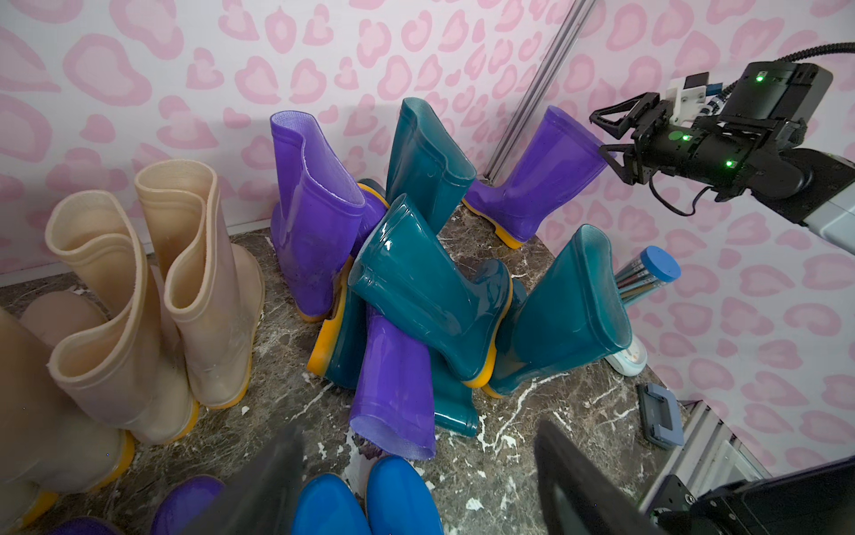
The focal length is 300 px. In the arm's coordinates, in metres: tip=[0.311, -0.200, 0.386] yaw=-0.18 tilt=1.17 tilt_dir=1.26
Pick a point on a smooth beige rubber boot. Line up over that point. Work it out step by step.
Smooth beige rubber boot: pixel (212, 272)
Going straight down, the gripper lands at: (331, 501)
Offset right in the image ≈ -0.125 m
Offset up in the image ≈ 0.115 m
Image right, in the arm's axes = (cos(yaw), sin(yaw)) = (cos(-0.18), sin(-0.18)) = (0.984, -0.179)
Image up, in the arm's axes = (-sin(yaw), cos(yaw)) = (0.179, 0.984)
Move = offset right * image right + offset up * image up = -0.125 * (0.984, -0.179) + 0.115 * (0.179, 0.984) = (-0.102, 0.136) m
New position = tip + move = (0.311, -0.200) + (-0.102, 0.136) = (0.209, -0.064) m
Length of the move = sqrt((-0.102)^2 + 0.136^2) = 0.170 m
Lined up before the move (within 0.02 m)? 0.170 >= 0.02, so no
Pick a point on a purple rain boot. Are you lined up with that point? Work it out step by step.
Purple rain boot: pixel (319, 210)
Going straight down, the gripper lands at: (331, 501)
Offset right in the image ≈ -0.069 m
Offset up in the image ≈ 0.222 m
Image right, in the arm's axes = (cos(yaw), sin(yaw)) = (cos(-0.18), sin(-0.18)) = (0.984, -0.179)
Image up, in the arm's axes = (-sin(yaw), cos(yaw)) = (0.179, 0.984)
Move = offset right * image right + offset up * image up = -0.069 * (0.984, -0.179) + 0.222 * (0.179, 0.984) = (-0.028, 0.231) m
New position = tip + move = (0.311, -0.200) + (-0.028, 0.231) = (0.283, 0.031) m
Length of the move = sqrt((-0.028)^2 + 0.231^2) = 0.233 m
Lined up (within 0.02 m)? 0.233 >= 0.02, so no
